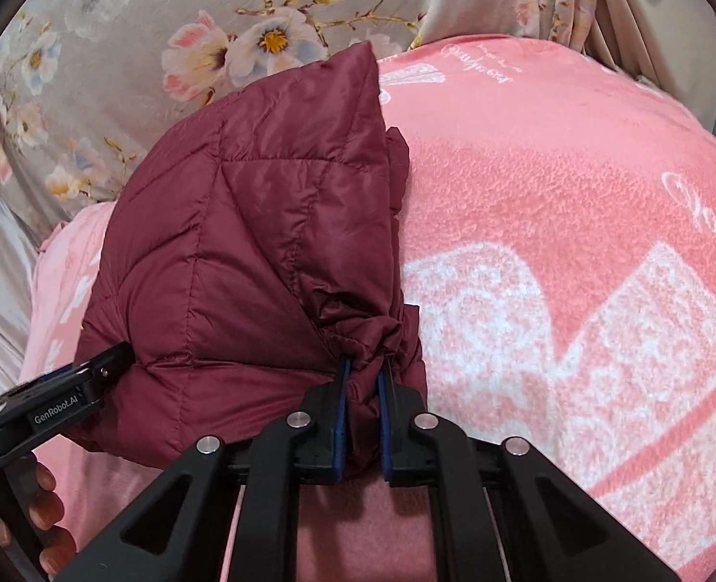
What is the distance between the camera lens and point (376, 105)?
125mm

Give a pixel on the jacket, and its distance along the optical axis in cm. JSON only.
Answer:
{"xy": [250, 243], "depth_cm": 11.3}

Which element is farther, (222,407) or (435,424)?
(222,407)

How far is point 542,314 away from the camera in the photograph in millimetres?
111

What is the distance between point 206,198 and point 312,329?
78mm

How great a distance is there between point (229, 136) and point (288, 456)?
0.146m

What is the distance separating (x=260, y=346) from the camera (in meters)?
0.108

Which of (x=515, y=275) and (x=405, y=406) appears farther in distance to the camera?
(x=515, y=275)

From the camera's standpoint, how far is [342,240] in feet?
0.360

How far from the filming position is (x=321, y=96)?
12.3 cm

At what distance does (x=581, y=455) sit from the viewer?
0.233 ft

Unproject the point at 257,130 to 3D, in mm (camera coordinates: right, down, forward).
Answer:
(-50, -79, 126)

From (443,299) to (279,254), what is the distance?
7.5 centimetres

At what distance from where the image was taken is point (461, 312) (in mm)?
126

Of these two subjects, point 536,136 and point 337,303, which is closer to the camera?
point 337,303

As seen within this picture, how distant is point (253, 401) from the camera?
4.03 inches

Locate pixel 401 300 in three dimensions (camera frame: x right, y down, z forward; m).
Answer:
(0.020, 0.004, 0.134)

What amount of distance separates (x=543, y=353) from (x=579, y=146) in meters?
0.198
